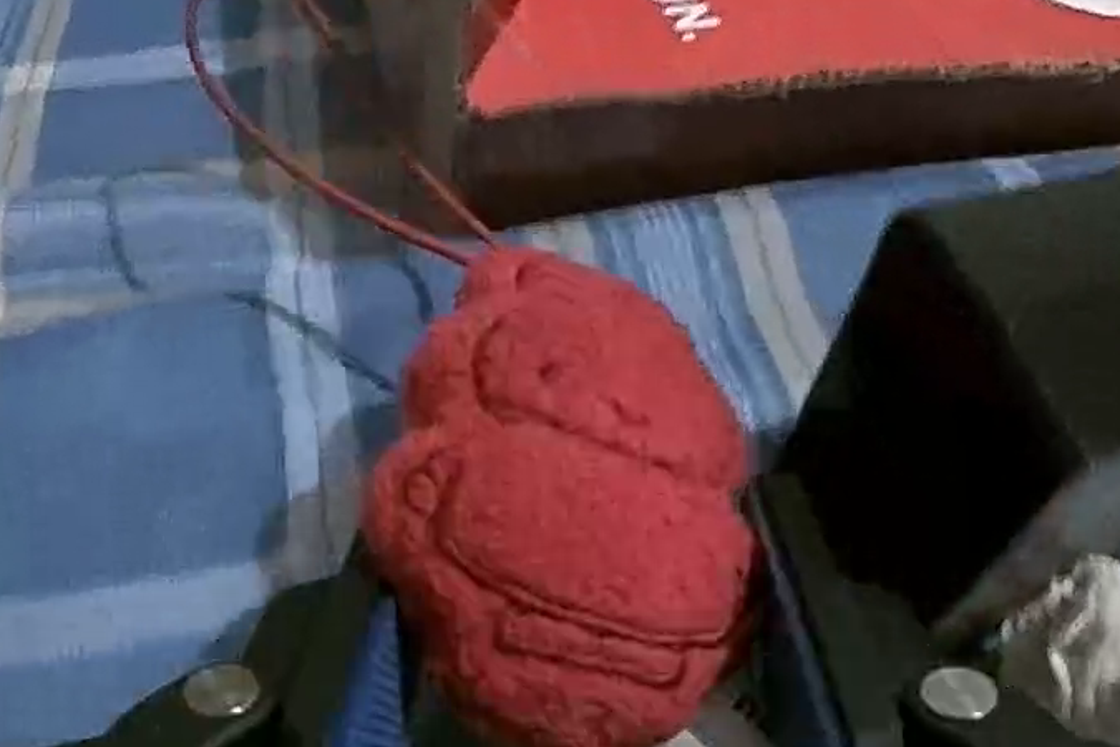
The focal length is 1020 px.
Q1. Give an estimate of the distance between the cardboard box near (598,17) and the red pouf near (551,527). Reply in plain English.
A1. In the real scene, the cardboard box near (598,17) and the red pouf near (551,527) are separated by 18.5 cm, point to point.

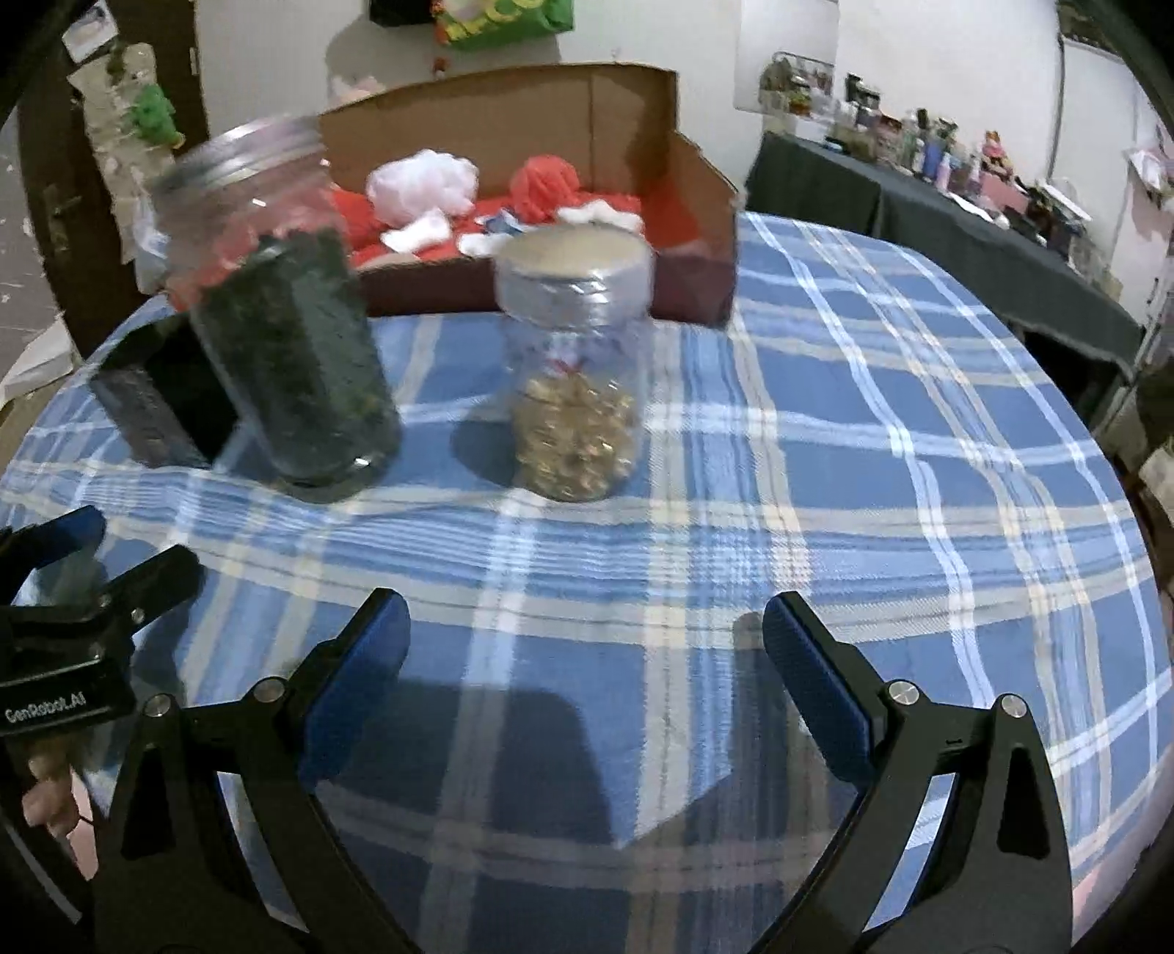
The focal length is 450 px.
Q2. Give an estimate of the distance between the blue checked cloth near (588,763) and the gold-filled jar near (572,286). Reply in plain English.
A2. In the real scene, the blue checked cloth near (588,763) and the gold-filled jar near (572,286) are separated by 11.1 cm, point to point.

